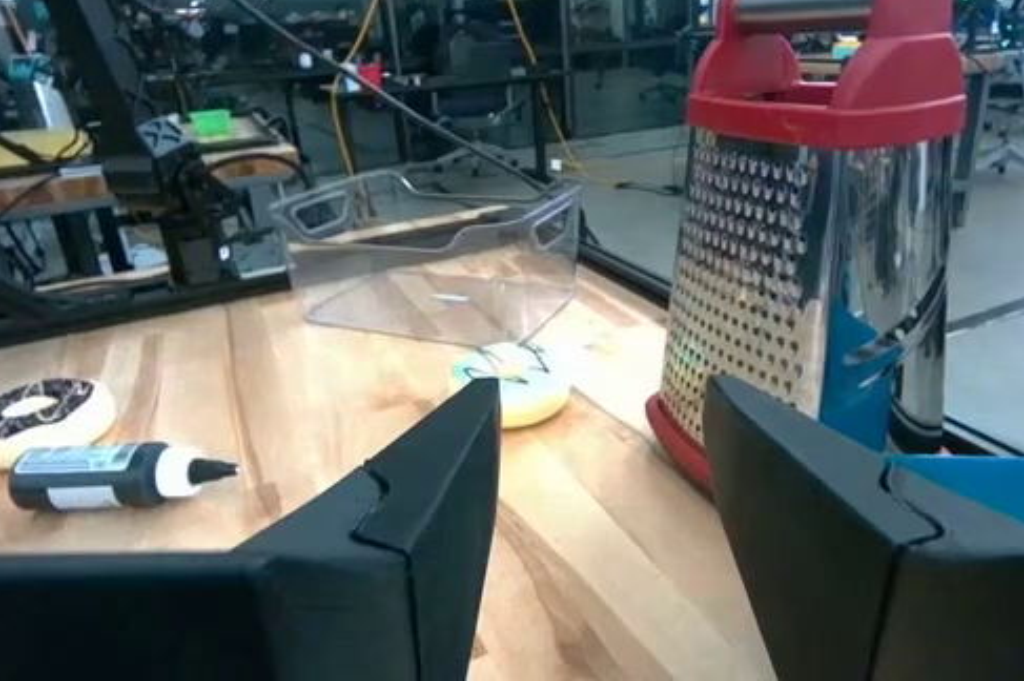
**depth from camera for the bottle at (137, 473)
Report lengths in m.**
0.366 metres

**The bottle at (137, 473) — how wide is it in reality? Report lengths in m.**
0.033 metres

**In the real world, how long is the bottle at (137, 473)? Report lengths in m.**
0.121 metres

